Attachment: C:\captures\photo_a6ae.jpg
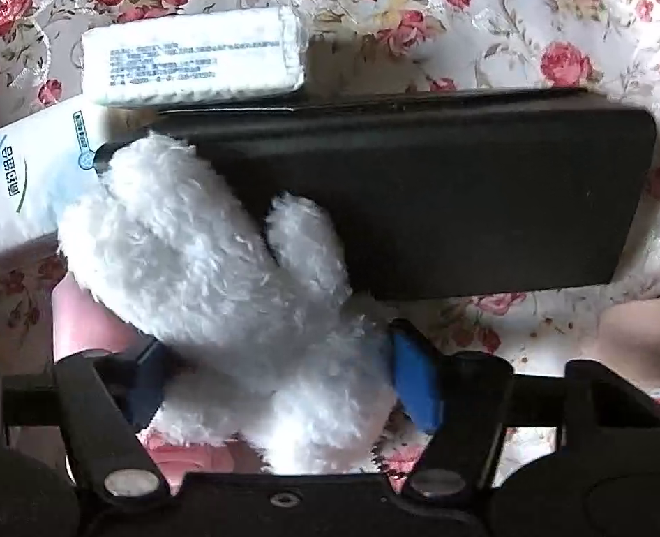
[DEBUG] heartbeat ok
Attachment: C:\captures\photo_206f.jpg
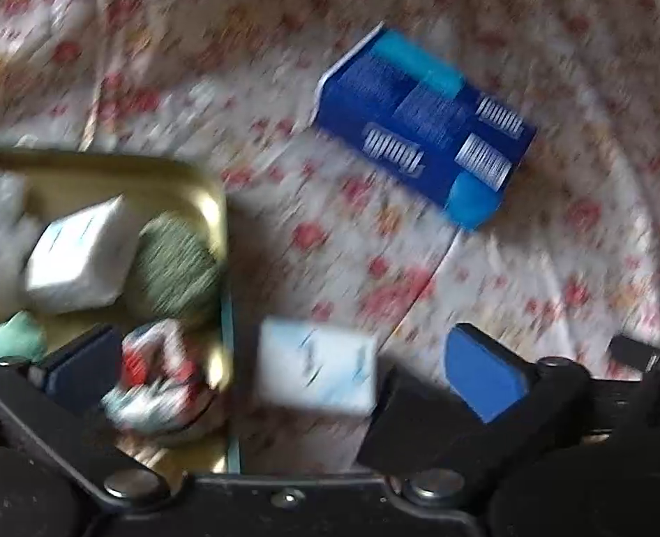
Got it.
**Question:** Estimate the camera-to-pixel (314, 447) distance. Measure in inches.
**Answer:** 12.1

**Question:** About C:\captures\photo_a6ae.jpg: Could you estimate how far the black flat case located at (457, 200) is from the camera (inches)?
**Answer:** 5.5

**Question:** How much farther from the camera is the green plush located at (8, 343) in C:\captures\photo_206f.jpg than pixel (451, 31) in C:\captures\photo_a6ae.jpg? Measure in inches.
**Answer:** 1.2

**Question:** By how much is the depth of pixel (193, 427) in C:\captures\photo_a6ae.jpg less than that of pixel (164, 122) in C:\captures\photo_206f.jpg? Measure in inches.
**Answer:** 9.7

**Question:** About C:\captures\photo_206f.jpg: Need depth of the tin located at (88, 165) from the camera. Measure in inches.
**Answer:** 12.8

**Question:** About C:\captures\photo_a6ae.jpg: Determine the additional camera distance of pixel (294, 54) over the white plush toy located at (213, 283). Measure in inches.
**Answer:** 0.8

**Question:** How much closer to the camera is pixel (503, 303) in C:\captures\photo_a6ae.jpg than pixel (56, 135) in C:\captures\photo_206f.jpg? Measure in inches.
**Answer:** 6.7

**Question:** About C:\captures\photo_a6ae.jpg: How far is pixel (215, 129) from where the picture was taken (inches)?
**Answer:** 5.3

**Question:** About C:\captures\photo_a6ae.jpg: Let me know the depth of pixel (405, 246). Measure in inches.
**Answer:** 5.9

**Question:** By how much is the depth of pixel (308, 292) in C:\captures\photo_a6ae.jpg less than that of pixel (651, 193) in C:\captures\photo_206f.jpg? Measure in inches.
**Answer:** 13.9

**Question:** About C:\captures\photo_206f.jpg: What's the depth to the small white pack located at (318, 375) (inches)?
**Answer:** 12.0

